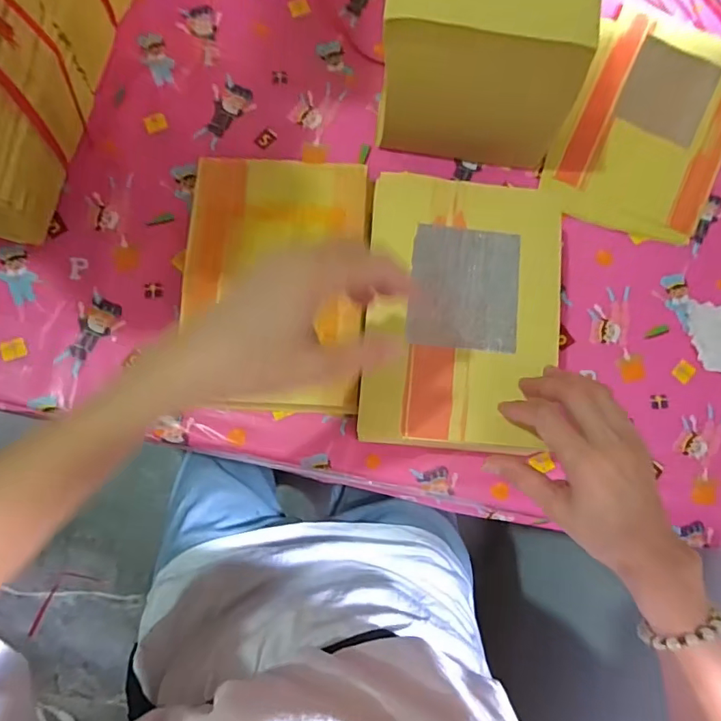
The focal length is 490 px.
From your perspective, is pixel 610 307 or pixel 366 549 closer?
pixel 610 307

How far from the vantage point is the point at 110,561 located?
1.12 metres

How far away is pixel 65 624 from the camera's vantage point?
1065 mm

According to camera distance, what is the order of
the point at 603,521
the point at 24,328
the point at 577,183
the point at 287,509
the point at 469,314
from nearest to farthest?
the point at 603,521 < the point at 469,314 < the point at 24,328 < the point at 577,183 < the point at 287,509

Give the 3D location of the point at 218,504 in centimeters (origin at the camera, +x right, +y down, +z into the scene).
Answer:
(-17.9, 18.5, 61.2)

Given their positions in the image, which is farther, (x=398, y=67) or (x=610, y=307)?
(x=610, y=307)

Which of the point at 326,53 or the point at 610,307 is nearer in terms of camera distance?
the point at 610,307

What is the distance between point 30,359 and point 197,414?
16.1cm

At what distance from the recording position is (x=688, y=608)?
0.28 meters

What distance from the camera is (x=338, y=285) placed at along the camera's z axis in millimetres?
256

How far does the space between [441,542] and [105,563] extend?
0.91m

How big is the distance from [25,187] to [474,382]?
0.41 meters

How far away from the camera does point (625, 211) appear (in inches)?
20.17

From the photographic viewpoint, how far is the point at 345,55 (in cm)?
55.1

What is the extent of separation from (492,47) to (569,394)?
28.4cm

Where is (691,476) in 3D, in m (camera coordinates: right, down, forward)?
(0.316, 0.112, 0.444)

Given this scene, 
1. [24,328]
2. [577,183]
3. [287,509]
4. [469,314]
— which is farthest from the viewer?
[287,509]

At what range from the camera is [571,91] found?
425mm

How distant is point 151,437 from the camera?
44.3 cm

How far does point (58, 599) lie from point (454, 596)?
0.98m

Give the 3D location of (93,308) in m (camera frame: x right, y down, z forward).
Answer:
(-0.246, -0.044, 0.473)

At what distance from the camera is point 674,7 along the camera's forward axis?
57.9cm

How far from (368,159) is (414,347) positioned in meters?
0.23
